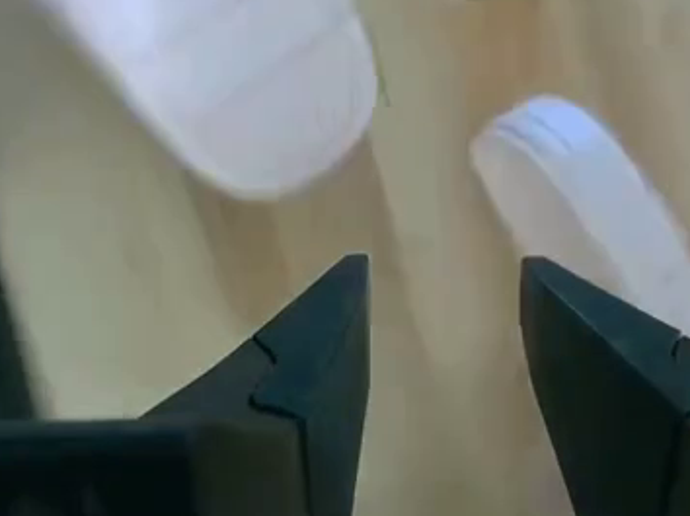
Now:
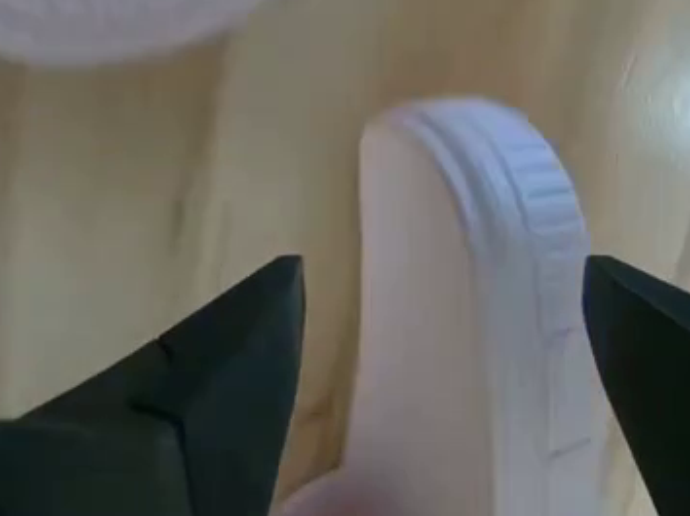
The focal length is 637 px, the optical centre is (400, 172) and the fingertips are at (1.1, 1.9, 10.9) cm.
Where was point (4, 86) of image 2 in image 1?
[266, 221]
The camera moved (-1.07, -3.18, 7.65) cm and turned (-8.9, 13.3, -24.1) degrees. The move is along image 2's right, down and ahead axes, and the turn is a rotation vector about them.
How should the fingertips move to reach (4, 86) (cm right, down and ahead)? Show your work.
Same point in image 1: (266, 221)
Lens distortion: small
With the camera's turn undone = (266, 221) rotated by (8.9, -13.3, 24.1) degrees = (115, 27)
Disparity in x = 115 - 4 = 111 px
Pixels from centre = 115 - 400 = -285 px
Depth = (focal length * move right - pixels from centre * move ahead) / disparity = (637 * (-1.07) - (-285) * 7.65) / 111 = (-681.59 - (-2180.25)) / 111 = 1498.66 / 111 = 13.5 cm
Right of the camera = (x - centre x) * depth / focal length = (4 - 400) * 13.5 / 637 = -8.4 cm
Down from the camera = (y - centre y) * depth / focal length = (86 - 172) * 13.5 / 637 = -1.8 cm
From the fingertips = (right, down, depth) - fingertips = (-8.4, -1.8, 13.5) - (1.1, 1.9, 10.9) = (-9.5, -3.7, 2.6) cm
If I closed now, would that point be between the fingertips? no
